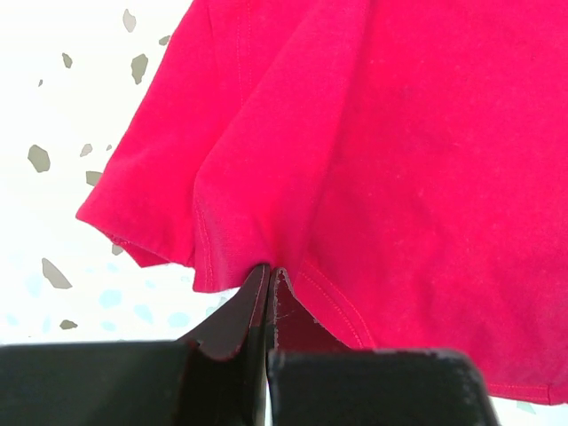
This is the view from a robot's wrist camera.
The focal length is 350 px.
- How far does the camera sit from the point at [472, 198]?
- Its depth is about 21.8 centimeters.
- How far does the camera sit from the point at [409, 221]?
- Its depth is about 22.2 centimeters.
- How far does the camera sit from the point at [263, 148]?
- Its depth is about 19.7 centimeters.
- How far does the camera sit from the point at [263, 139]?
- Its depth is about 19.8 centimeters.
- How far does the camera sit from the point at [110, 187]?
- Its depth is about 19.8 centimeters.
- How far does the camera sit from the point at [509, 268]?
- Its depth is about 22.2 centimeters.
